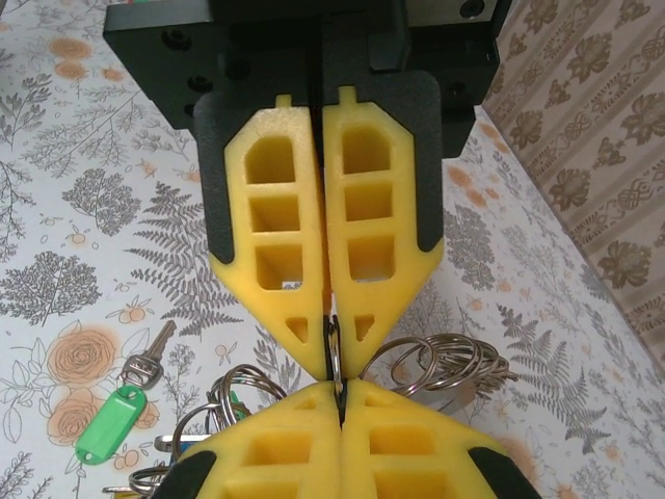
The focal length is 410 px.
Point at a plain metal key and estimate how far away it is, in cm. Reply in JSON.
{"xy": [141, 371], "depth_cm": 27.6}
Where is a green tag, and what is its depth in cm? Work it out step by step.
Pixel: (109, 426)
Endpoints: (97, 415), (125, 436)
Apparent span = √((125 - 97)² + (436 - 415)²) = 35 px
Real span ≈ 2.2 cm
Distance from the camera = focal length · real span / apparent span = 410 · 2.2 / 35 = 25.8 cm
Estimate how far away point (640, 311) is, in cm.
53.2
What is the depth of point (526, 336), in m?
0.430
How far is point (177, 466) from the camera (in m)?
0.061
